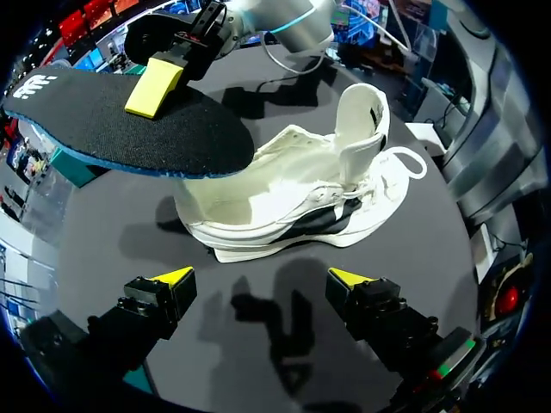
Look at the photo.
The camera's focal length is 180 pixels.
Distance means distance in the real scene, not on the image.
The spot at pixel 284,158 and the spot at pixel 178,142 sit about 11 centimeters from each other.
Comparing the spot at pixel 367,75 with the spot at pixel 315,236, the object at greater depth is the spot at pixel 367,75.
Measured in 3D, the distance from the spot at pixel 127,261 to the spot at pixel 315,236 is 29 centimeters.
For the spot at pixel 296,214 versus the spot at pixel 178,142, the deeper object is the spot at pixel 296,214.
